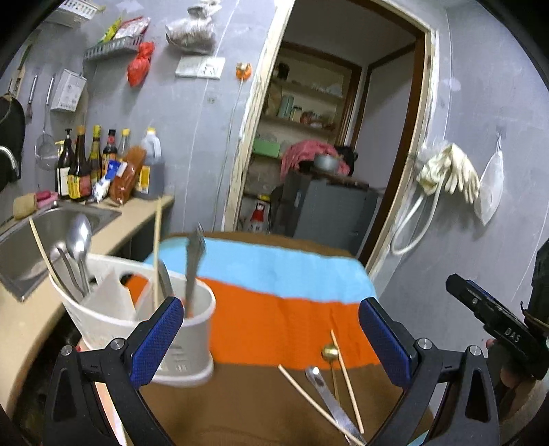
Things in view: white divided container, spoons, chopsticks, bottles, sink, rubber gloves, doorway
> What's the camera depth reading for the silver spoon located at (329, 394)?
21.2 cm.
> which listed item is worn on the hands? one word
Gloves
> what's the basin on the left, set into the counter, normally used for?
washing dishes and food
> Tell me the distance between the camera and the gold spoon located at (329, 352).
27.7 cm.
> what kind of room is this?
a kitchen
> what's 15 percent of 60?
15 percent of 60 is 9.
